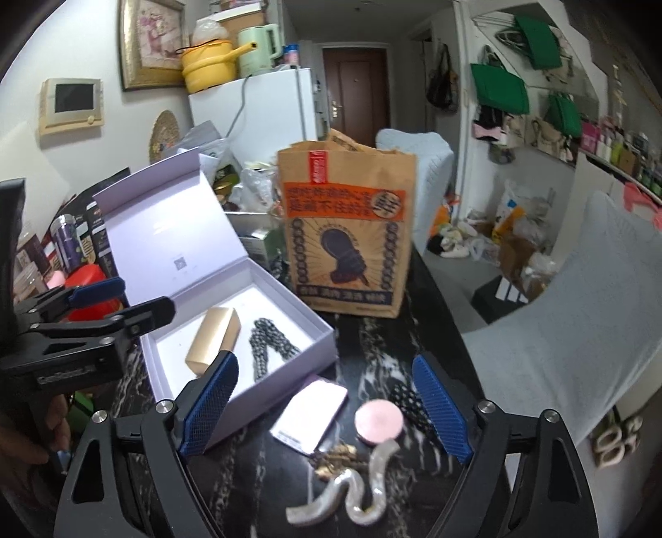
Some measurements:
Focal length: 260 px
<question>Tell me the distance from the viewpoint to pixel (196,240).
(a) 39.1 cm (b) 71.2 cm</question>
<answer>a</answer>
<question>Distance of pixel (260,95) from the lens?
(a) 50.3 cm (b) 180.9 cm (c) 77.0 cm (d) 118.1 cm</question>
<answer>c</answer>
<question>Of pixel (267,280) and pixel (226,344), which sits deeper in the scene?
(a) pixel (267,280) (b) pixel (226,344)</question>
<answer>a</answer>
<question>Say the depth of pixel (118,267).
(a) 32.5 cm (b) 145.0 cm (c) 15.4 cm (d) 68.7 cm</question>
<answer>a</answer>
